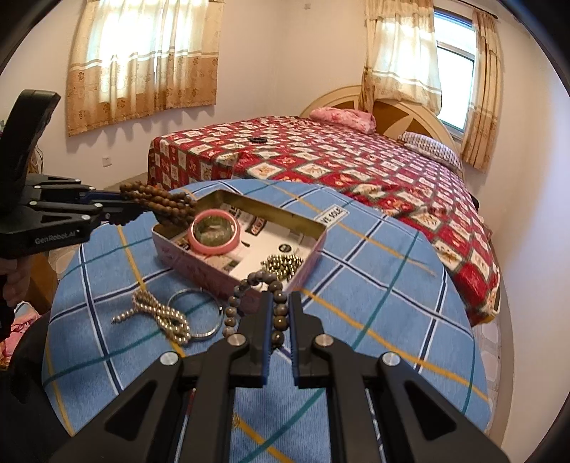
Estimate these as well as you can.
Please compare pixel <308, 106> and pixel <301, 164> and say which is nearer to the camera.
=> pixel <301, 164>
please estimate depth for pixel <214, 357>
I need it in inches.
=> around 2.6 inches
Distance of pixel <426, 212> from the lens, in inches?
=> around 18.4 inches
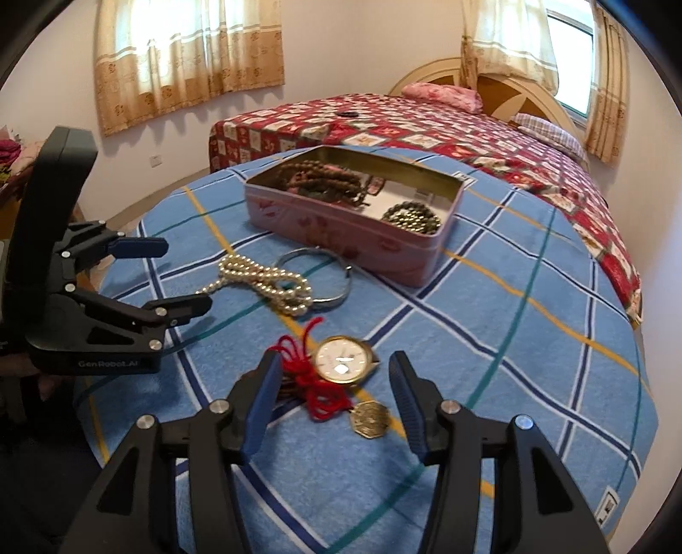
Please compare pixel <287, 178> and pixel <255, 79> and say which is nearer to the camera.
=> pixel <287, 178>
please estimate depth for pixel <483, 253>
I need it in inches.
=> around 9.1 inches
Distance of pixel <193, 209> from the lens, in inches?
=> around 10.7 inches
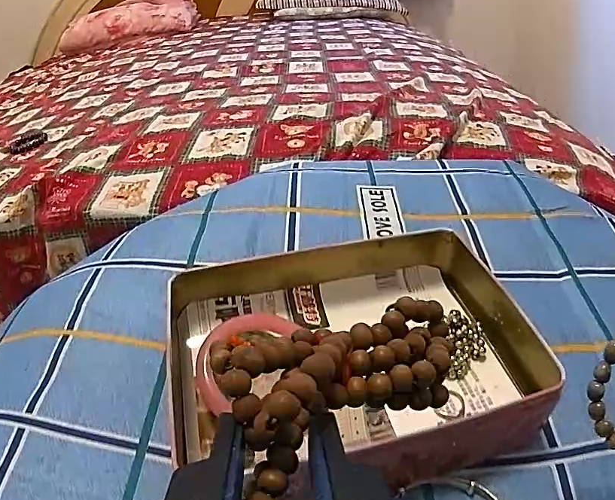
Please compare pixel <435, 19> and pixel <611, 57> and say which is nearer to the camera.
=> pixel <611, 57>
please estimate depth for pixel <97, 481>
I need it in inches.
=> around 8.1 inches
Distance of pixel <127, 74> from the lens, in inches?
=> around 45.0 inches
